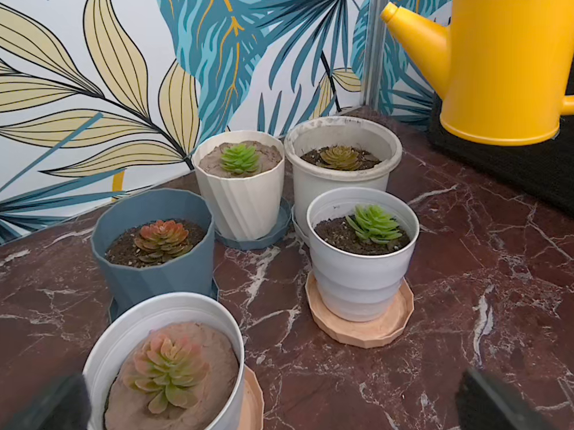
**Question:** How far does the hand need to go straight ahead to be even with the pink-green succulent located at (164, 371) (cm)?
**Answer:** 14.6 cm forward.

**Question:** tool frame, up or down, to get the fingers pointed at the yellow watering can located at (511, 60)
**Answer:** Shift up.

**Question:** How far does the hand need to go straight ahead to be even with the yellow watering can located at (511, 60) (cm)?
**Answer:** 23.7 cm forward.

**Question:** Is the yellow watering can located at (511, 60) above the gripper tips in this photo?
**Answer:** Yes.

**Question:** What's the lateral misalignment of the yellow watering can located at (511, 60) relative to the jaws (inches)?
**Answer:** From here, 7.2 in right.

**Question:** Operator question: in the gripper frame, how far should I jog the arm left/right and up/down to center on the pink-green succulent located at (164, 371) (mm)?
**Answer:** Shift 86 mm left and 190 mm down.

